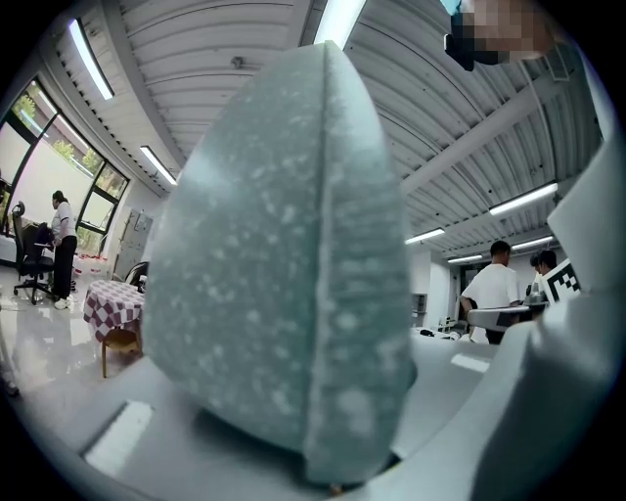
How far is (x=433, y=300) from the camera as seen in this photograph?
13.394 ft

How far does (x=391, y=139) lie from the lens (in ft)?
4.695

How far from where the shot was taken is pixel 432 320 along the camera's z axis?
156.66 inches

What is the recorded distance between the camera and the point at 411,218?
307.6 centimetres

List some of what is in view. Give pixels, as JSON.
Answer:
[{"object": "pan", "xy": [284, 284]}]
